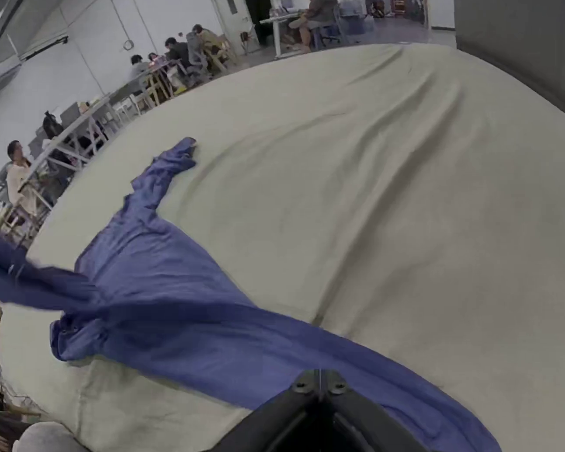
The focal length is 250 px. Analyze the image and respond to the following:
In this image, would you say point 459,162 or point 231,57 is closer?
point 459,162

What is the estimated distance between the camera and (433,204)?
244 mm

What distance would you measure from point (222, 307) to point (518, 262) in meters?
0.304

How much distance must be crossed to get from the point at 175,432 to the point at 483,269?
336mm

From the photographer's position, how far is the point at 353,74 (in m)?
0.610

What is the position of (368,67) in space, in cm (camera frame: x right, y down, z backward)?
(23.9, -49.7, -64.2)

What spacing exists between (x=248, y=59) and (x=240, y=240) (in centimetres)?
572.6

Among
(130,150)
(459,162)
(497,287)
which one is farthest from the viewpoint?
(130,150)

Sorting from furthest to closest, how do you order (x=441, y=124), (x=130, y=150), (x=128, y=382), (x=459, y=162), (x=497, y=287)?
1. (x=130, y=150)
2. (x=441, y=124)
3. (x=459, y=162)
4. (x=128, y=382)
5. (x=497, y=287)

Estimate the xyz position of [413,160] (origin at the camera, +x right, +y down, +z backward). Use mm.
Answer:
(172, -94, -299)

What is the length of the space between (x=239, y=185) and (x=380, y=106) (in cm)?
30.9

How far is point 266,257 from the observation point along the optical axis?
26.6 centimetres

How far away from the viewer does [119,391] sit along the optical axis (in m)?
0.211

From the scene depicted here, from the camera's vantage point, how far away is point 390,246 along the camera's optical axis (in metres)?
0.227

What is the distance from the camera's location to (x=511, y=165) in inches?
9.73

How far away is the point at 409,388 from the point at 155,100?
5449 millimetres

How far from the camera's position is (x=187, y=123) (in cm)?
71.2

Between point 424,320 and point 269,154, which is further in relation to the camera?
point 269,154

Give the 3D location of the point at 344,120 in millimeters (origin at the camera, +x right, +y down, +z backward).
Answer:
(106, -193, -419)

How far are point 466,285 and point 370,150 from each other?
23.1 centimetres

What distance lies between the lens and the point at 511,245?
182 millimetres

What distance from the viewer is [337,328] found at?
193 mm
